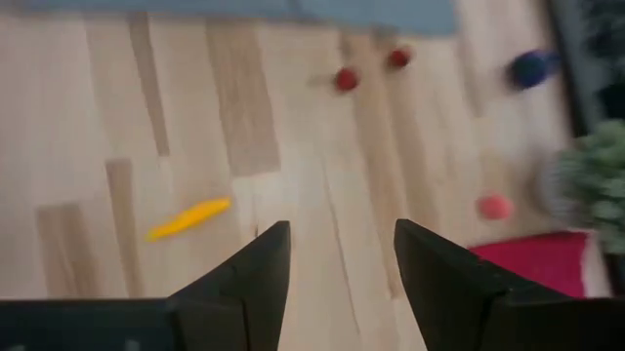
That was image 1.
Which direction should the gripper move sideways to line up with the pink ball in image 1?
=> Right.
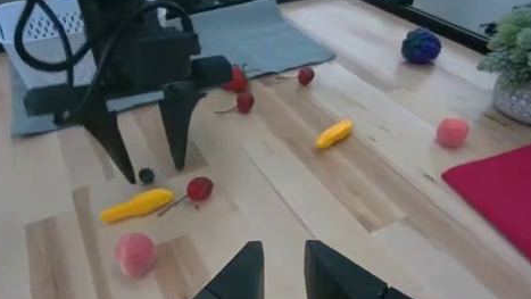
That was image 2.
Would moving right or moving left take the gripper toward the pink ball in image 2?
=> Left.
